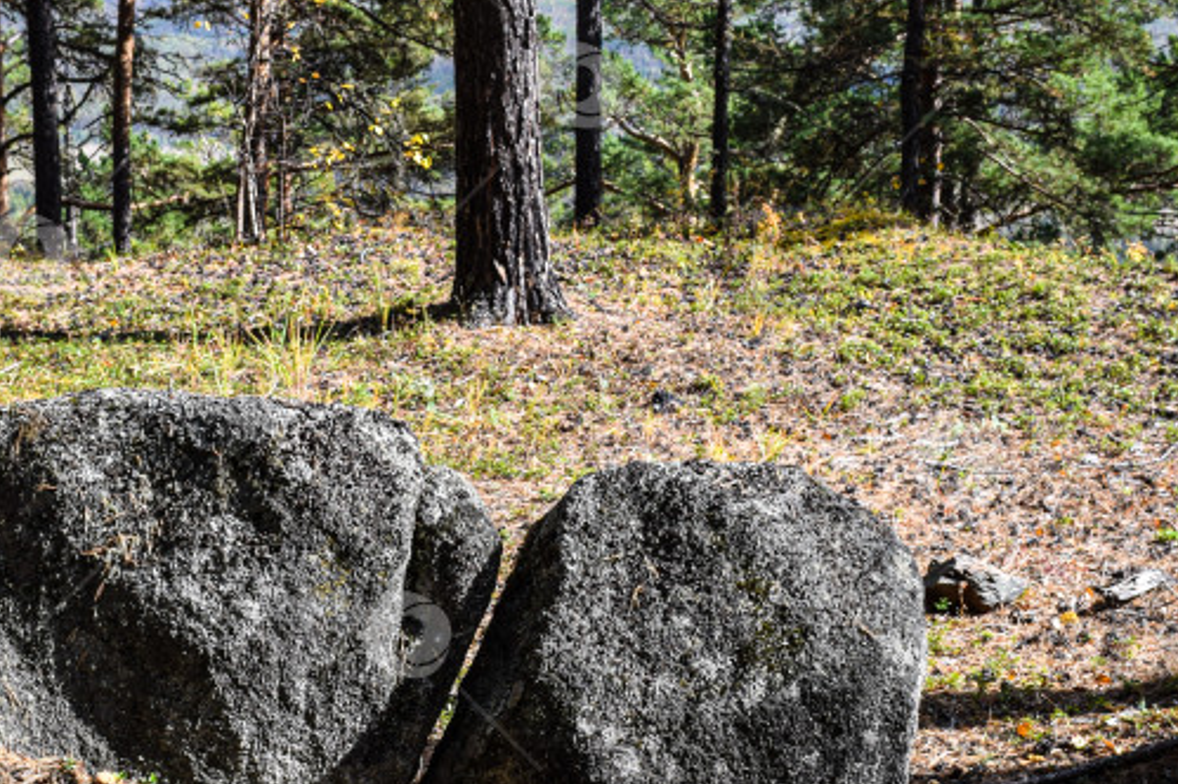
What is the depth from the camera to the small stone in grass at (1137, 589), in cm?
575.8
